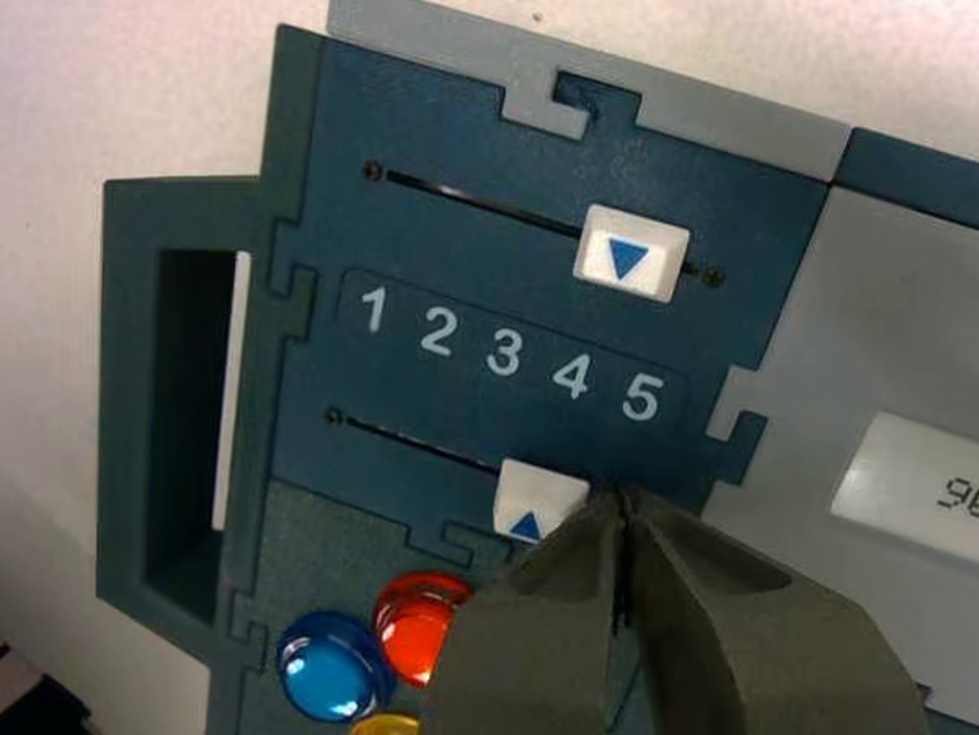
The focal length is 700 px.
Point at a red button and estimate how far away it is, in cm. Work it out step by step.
Location: (421, 624)
Edges: (391, 666), (435, 573)
Apparent size = √((435 − 391)² + (666 − 573)²) = 103 px
Physical size ≈ 2.5 cm
Distance = focal length × physical size / apparent size = 700 × 2.5 / 103 = 17.0 cm
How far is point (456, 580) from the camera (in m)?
0.167
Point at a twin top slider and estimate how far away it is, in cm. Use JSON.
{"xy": [630, 260], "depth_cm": 12.0}
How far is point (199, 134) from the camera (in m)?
0.237
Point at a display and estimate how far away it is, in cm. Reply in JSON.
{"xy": [973, 498], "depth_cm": 13.9}
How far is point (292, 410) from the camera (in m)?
0.161
